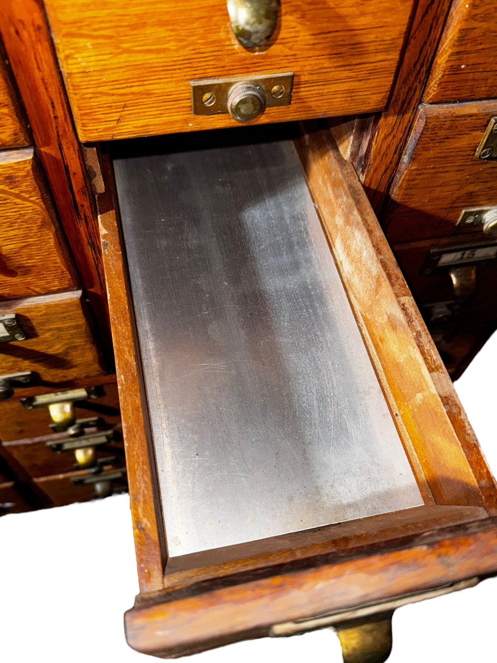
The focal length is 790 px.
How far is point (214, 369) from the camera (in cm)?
48.5
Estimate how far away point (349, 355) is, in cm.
49.2
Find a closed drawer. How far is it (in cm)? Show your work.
Position in the image: (62, 457)
Edge pixels: (10, 455), (123, 447)
Size in pixels = √((123 - 10)² + (455 - 447)²) = 113 px
Physical size ≈ 11.1 cm
Depth = focal length × physical size / size in pixels = 790 × 11.1 / 113 = 77.6 cm
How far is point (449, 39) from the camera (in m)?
0.45
